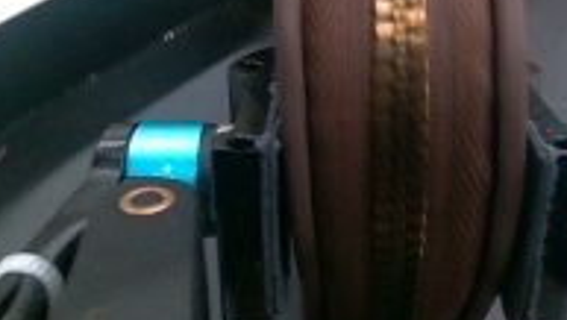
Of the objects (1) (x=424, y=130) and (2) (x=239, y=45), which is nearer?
(1) (x=424, y=130)

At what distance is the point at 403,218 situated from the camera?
0.072m

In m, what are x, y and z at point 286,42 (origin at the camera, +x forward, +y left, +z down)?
(0.072, 0.000, -0.013)

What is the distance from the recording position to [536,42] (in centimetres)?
18.4

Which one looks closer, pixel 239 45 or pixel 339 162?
pixel 339 162

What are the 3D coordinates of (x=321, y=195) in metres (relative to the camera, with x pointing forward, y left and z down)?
(0.074, -0.005, 0.004)

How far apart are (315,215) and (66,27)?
0.360ft

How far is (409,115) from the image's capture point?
0.068 m

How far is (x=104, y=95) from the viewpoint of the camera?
0.566 feet

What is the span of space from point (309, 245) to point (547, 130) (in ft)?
0.108

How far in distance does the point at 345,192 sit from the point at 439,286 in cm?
1.7

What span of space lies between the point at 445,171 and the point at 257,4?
5.27 inches

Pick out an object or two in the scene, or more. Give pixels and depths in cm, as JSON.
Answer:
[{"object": "pouch", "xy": [401, 66], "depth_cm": 6.7}]

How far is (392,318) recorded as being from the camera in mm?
79

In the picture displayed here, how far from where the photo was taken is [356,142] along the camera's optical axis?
2.77 inches

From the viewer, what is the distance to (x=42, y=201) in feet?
0.511

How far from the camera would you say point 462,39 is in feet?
0.226
